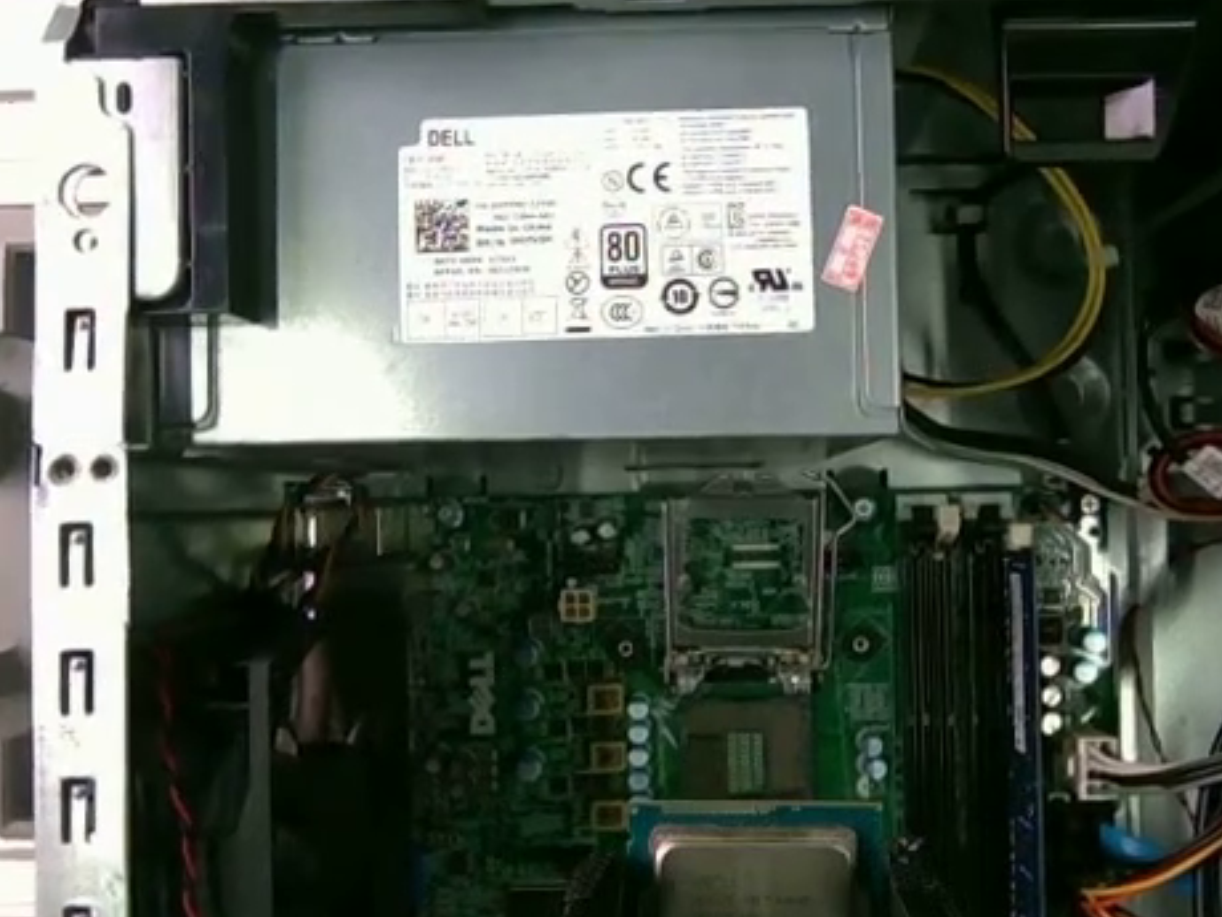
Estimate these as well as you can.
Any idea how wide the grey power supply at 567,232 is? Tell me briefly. 7.9 centimeters
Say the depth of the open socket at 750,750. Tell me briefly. Close to 33.4 centimeters.
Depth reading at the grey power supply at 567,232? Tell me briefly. It's 19.7 centimeters away.
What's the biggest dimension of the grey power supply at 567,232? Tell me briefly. 11.5 centimeters.
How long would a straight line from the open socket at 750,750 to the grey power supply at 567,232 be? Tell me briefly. About 19.4 centimeters, straight-line.
